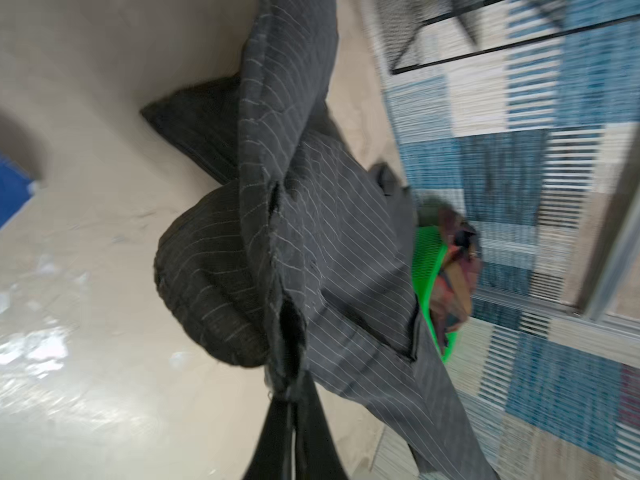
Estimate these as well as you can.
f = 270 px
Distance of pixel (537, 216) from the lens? 63.6cm.
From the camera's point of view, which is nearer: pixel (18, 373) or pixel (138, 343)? Pixel (18, 373).
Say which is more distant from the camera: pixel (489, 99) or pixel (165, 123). Pixel (489, 99).
